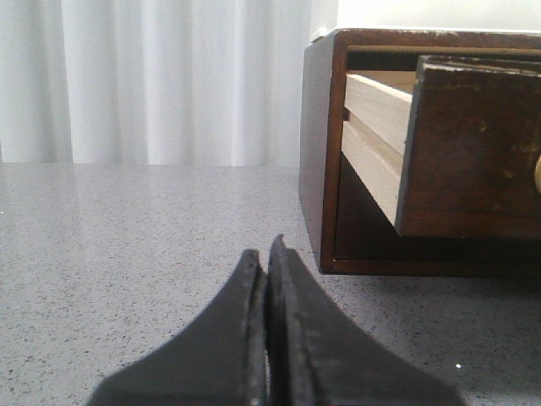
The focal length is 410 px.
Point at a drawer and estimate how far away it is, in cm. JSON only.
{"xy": [421, 135], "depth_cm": 17.7}
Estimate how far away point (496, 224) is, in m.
0.19
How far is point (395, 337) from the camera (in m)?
0.29
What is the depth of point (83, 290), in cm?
35.0
